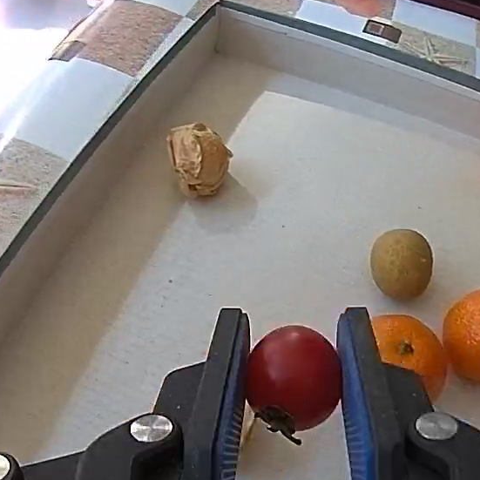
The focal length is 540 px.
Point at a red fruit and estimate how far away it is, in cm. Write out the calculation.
Pixel: (293, 379)
Endpoints: (256, 343), (329, 416)
Span in pixels = √((329 − 256)² + (416 − 343)²) = 103 px
Physical span ≈ 2.1 cm
Distance = focal length × physical span ÷ span in pixels = 540 × 2.1 ÷ 103 = 11.0 cm
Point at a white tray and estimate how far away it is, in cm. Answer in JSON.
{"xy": [95, 155], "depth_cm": 20.8}
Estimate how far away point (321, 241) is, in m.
0.228
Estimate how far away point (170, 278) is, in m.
0.206
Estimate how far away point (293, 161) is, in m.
0.255
